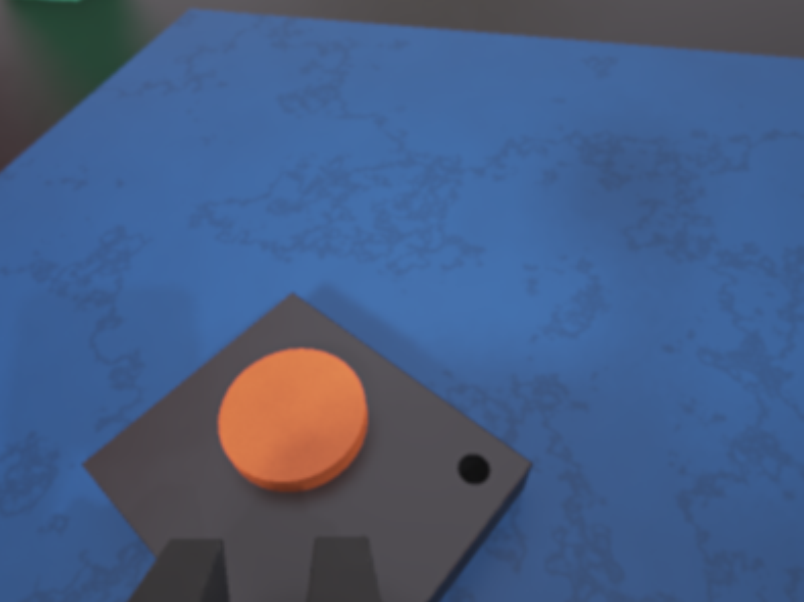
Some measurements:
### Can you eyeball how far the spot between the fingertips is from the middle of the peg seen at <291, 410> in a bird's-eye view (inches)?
2.0

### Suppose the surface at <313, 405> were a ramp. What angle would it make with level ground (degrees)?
0

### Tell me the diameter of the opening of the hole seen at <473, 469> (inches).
0.3

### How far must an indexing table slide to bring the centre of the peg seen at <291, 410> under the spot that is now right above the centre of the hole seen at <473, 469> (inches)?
2.1

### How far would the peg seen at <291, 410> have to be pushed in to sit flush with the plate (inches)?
0.3

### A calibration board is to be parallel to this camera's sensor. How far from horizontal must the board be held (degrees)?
39

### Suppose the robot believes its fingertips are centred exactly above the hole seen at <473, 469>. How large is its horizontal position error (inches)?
2.2

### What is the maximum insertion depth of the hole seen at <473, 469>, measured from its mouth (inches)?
0.6

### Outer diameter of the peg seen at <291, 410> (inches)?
1.6

